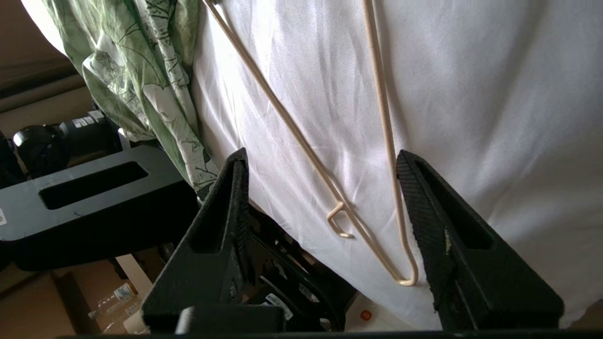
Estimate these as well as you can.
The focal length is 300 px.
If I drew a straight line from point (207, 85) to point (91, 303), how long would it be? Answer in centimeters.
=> roughly 137.5 cm
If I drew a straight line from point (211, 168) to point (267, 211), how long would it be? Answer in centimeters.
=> roughly 7.9 cm
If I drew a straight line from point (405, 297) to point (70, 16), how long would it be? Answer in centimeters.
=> roughly 59.5 cm
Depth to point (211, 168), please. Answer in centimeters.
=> I'd say 33.1 cm.
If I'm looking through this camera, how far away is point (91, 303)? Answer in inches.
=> It's 47.9 in away.
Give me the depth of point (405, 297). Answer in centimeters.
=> 21.0 cm or so.
